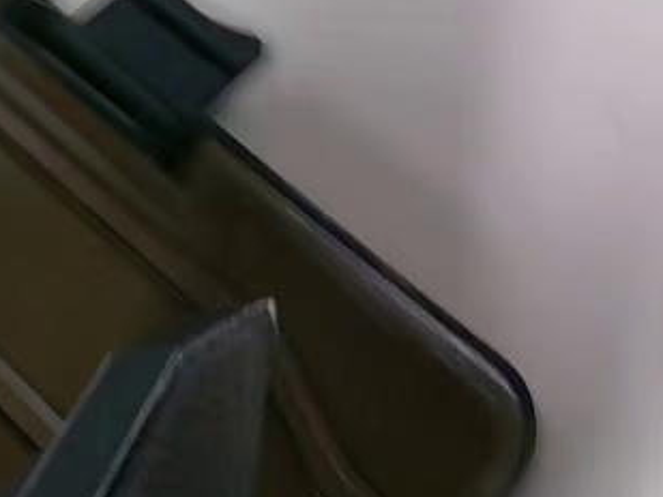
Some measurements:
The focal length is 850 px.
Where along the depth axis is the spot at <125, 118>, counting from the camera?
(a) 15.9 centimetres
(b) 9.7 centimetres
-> a
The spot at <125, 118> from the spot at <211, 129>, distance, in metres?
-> 0.016 metres
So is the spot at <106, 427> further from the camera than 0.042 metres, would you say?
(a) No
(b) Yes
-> b
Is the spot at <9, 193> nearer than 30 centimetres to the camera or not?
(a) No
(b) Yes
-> b
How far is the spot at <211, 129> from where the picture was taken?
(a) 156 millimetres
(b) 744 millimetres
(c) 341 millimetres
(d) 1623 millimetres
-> a
